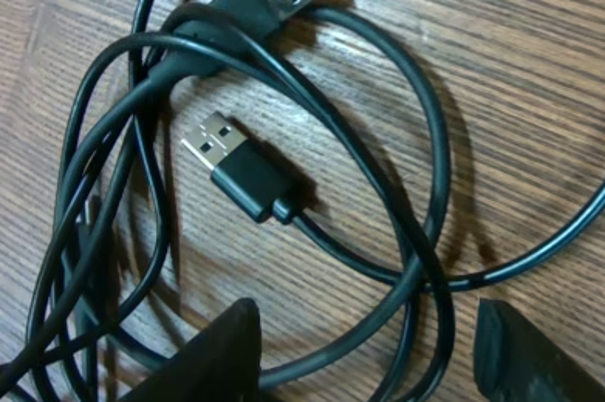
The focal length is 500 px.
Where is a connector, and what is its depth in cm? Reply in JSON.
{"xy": [251, 177], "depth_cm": 11.8}
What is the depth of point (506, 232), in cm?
10.9
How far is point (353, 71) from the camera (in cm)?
12.0
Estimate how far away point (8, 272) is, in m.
0.159
